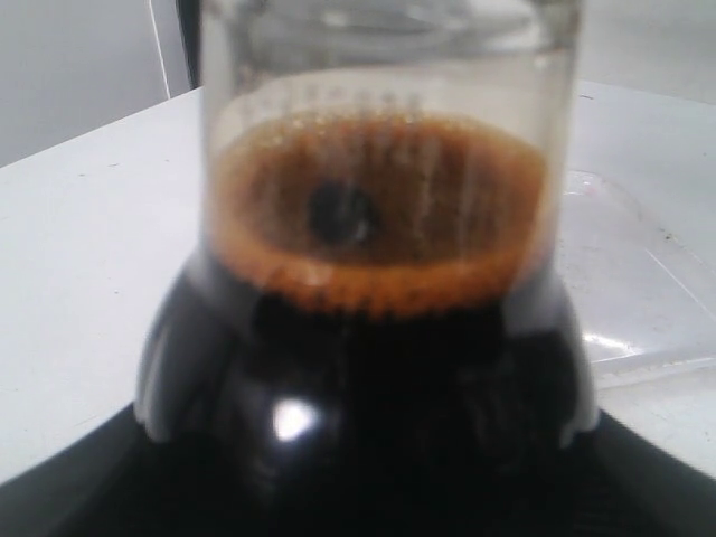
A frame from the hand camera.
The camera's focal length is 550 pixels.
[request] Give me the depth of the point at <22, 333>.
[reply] approx. 0.311 m
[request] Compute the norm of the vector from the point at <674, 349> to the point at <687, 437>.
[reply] approx. 0.057 m
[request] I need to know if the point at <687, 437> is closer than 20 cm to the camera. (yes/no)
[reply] no
